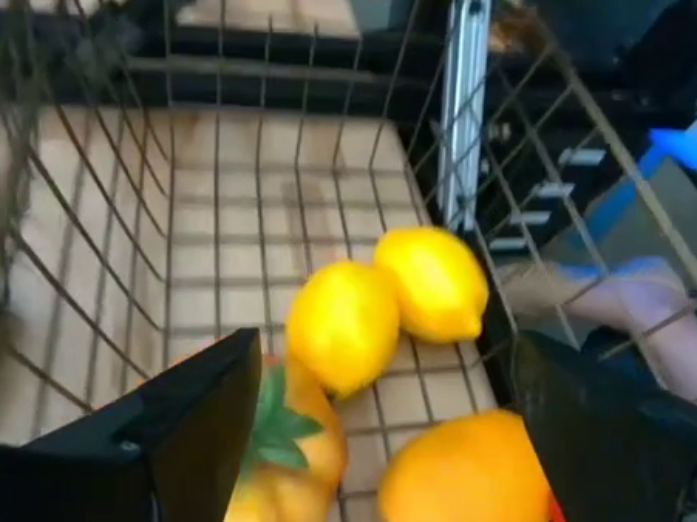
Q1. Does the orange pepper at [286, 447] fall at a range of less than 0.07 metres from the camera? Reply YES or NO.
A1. NO

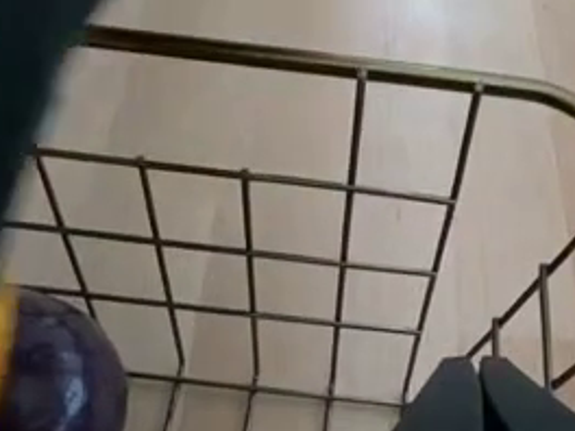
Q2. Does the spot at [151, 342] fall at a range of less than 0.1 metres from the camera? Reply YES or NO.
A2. NO

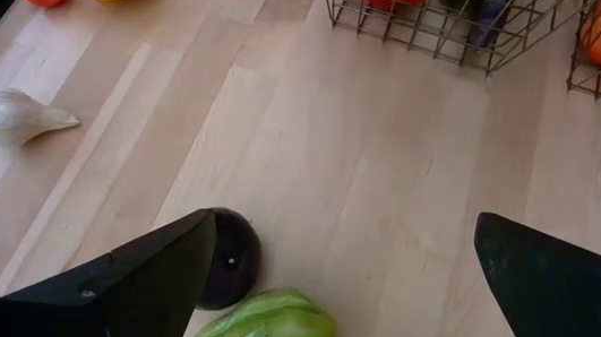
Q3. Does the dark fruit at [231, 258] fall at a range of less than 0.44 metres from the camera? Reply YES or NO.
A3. YES

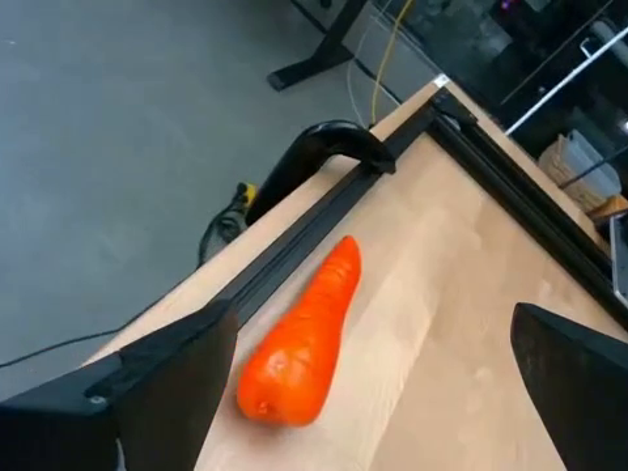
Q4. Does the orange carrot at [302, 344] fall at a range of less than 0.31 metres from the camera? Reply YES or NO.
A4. YES

